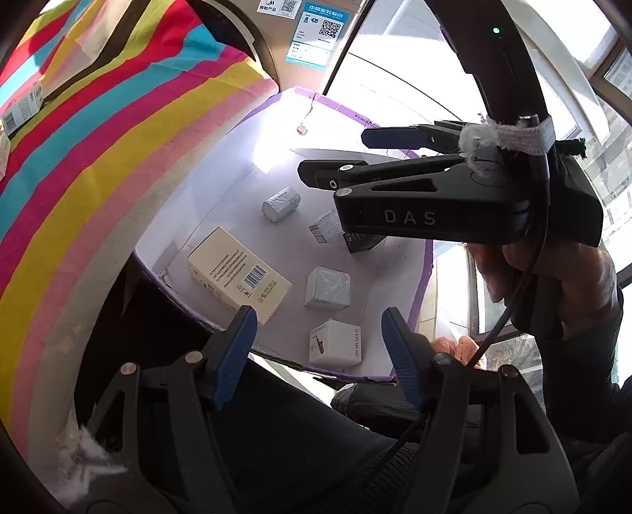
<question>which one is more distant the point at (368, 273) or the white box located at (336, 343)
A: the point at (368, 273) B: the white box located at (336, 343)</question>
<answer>A</answer>
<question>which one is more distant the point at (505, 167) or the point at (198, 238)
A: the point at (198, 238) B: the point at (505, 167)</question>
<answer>A</answer>
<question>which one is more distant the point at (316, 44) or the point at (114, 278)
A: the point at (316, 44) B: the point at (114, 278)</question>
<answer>A</answer>
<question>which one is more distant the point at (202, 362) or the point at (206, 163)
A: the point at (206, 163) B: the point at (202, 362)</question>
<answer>A</answer>
